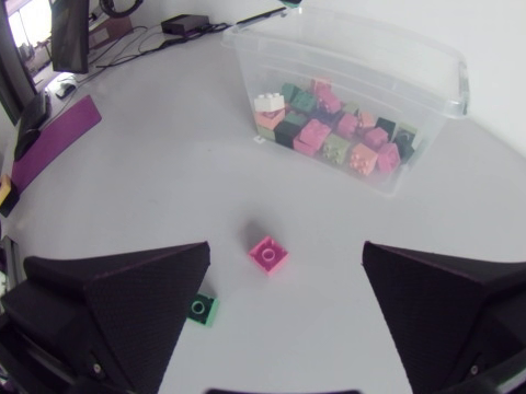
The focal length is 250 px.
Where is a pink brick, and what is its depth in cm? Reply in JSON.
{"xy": [269, 255], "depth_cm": 25.8}
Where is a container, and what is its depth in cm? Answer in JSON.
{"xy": [334, 59], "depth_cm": 20.4}
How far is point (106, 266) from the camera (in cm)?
5.4
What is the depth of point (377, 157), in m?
0.28
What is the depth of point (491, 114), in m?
0.41
